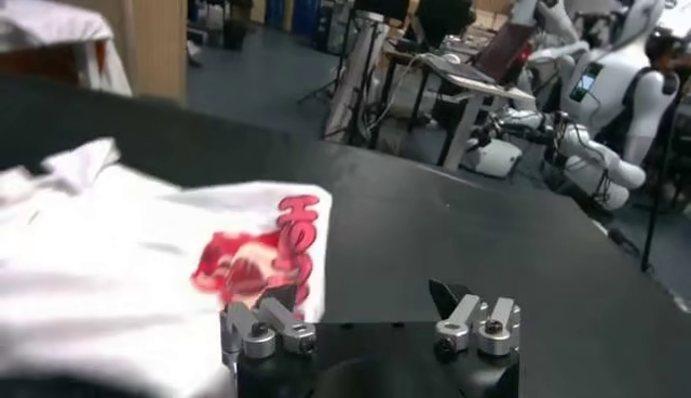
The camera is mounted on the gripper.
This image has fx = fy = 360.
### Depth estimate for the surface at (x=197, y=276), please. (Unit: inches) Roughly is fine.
Around 10 inches.

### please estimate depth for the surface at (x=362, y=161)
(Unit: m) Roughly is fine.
Around 0.54 metres.

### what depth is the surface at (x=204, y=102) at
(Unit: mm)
Around 2873 millimetres.

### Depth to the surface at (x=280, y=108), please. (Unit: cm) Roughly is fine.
Around 315 centimetres.

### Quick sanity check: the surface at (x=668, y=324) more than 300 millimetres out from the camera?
Yes.

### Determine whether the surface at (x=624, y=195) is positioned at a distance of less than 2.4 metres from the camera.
Yes.

